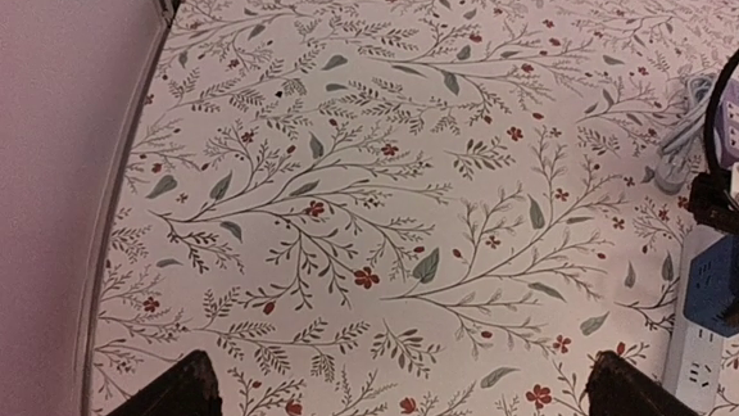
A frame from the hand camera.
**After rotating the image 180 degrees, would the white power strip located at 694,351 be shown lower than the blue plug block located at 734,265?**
No.

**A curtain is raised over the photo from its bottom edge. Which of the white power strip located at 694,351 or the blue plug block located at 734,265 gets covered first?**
The white power strip.

